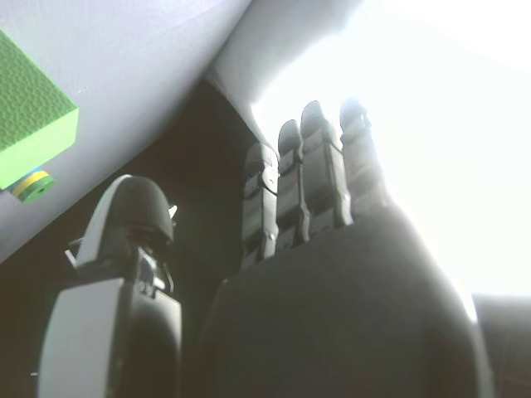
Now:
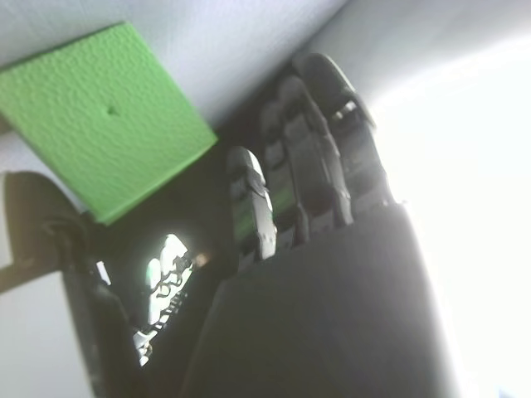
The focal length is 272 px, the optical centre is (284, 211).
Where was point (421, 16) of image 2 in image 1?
[267, 42]
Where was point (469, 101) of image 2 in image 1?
[305, 83]
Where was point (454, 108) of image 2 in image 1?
[300, 88]
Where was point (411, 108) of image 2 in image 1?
[281, 93]
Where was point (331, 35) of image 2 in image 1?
[226, 56]
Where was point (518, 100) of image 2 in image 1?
[325, 78]
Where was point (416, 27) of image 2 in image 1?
[267, 47]
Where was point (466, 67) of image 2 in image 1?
[297, 65]
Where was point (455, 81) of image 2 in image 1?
[295, 73]
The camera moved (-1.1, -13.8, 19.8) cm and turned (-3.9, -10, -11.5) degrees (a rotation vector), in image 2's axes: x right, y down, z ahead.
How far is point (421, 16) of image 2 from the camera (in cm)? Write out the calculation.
Same point in image 1: (267, 42)
Lens distortion: small
Corrected for the turn = (267, 42) rotated by (3.9, 10, 11.5) degrees = (353, 17)
Parallax in x = 353 - 421 = -68 px
Pixels from centre = 353 - 284 = 69 px
Depth = (focal length * move right - pixels from centre * move ahead) / parallax = (272 * (-1.1) - 69 * 19.8) / (-68) = (-299.2 - 1366.2) / (-68) = -1665.4 / (-68) = 24.5 cm
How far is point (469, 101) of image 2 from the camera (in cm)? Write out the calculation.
Same point in image 1: (305, 83)
Lens distortion: small
Corrected for the turn = (305, 83) rotated by (3.9, 10, 11.5) degrees = (385, 66)
Parallax in x = 385 - 469 = -84 px
Pixels from centre = 385 - 284 = 101 px
Depth = (focal length * move right - pixels from centre * move ahead) / parallax = (272 * (-1.1) - 101 * 19.8) / (-84) = (-299.2 - 1999.8) / (-84) = -2299 / (-84) = 27.4 cm
